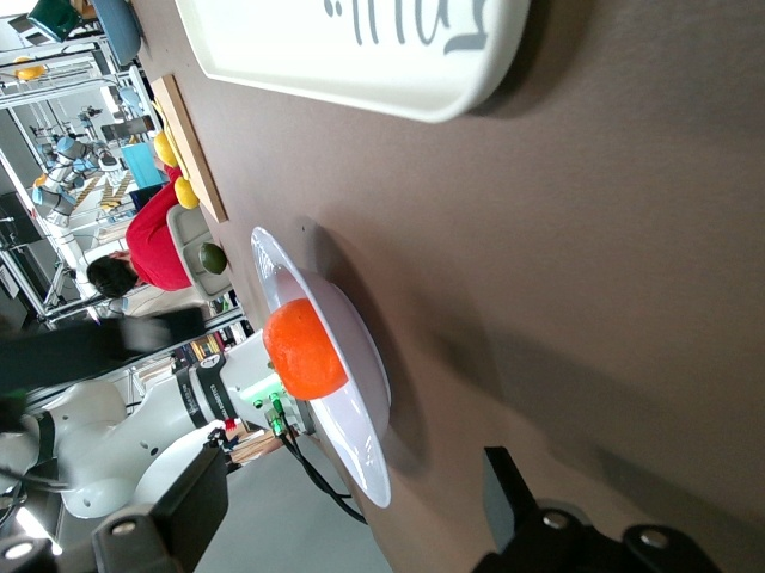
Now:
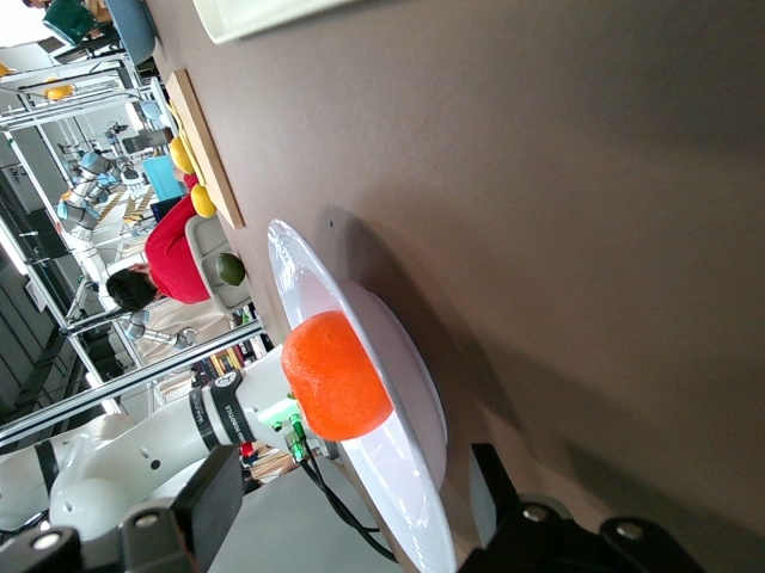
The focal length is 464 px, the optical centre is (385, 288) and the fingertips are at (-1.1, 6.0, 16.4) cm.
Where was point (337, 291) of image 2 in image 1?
[304, 285]
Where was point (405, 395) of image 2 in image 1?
[355, 366]
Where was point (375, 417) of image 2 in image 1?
[335, 380]
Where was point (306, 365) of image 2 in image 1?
[282, 340]
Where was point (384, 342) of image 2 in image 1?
[340, 324]
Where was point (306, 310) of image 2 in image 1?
[283, 298]
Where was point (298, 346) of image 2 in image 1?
[276, 325]
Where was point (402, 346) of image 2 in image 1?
[353, 325]
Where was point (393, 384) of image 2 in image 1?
[346, 357]
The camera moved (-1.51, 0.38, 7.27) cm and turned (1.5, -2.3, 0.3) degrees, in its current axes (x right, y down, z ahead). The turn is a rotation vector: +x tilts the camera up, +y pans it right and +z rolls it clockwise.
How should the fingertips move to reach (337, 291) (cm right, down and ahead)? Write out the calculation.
In image 1: (304, 285)
Lens distortion: small
Without the rotation = (304, 285) rotated by (-1.5, 2.3, -0.3) degrees = (323, 298)
Disparity in x = 323 - 337 = -14 px
Pixels from centre = 323 - 385 = -62 px
Depth = (focal length * move right - pixels from centre * move ahead) / disparity = (464 * (-1.51) - (-62) * 7.27) / (-14) = (-700.64 - (-450.74)) / (-14) = -249.9 / (-14) = 17.9 cm
Right of the camera = (x - centre x) * depth / focal length = (337 - 385) * 17.9 / 464 = -1.9 cm
Down from the camera = (y - centre y) * depth / focal length = (291 - 288) * 17.9 / 464 = 0.1 cm
Offset = (right, down, depth) - fingertips = (-1.9, 0.1, 17.9) - (-1.1, 6.0, 16.4) = (-0.8, -5.9, 1.5) cm
Between the fingers? no
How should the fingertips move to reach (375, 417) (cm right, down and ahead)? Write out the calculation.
In image 1: (335, 380)
Lens distortion: small
Without the rotation = (335, 380) rotated by (-1.5, 2.3, -0.3) degrees = (354, 393)
Disparity in y = 393 - 417 = -24 px
Pixels from centre = 393 - 288 = 105 px
Depth = (focal length * move down - pixels from centre * move ahead) / disparity = (464 * 0.38 - 105 * 7.27) / (-24) = (176.32 - 763.35) / (-24) = -587.03 / (-24) = 24.5 cm
Right of the camera = (x - centre x) * depth / focal length = (375 - 385) * 24.5 / 464 = -0.5 cm
Down from the camera = (y - centre y) * depth / focal length = (417 - 288) * 24.5 / 464 = 6.8 cm
Offset = (right, down, depth) - fingertips = (-0.5, 6.8, 24.5) - (-1.1, 6.0, 16.4) = (0.6, 0.8, 8.1) cm
Between the fingers? no
